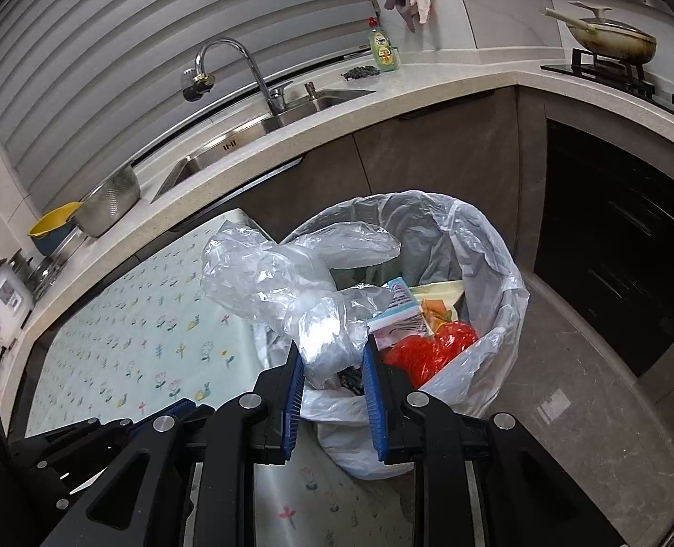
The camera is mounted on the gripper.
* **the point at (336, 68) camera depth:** 891 millimeters
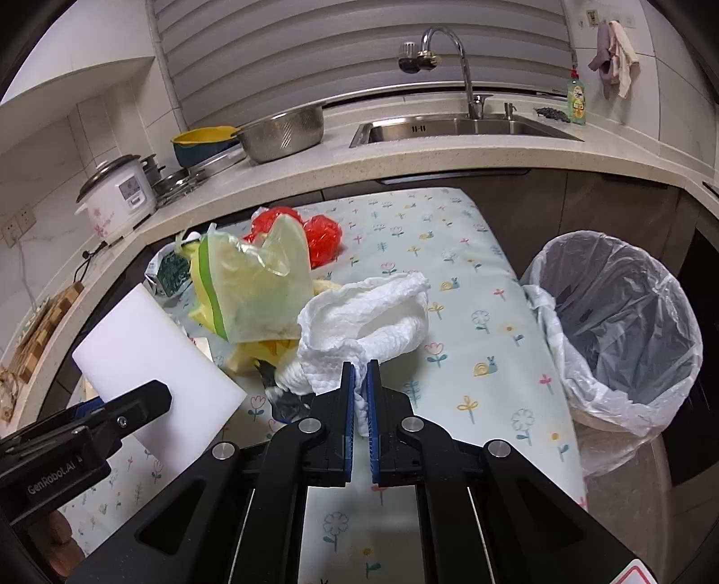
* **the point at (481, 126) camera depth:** 717 millimeters
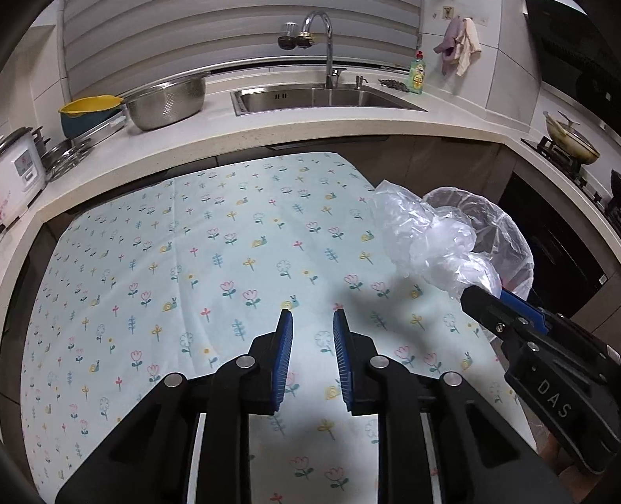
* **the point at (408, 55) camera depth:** 868 millimeters
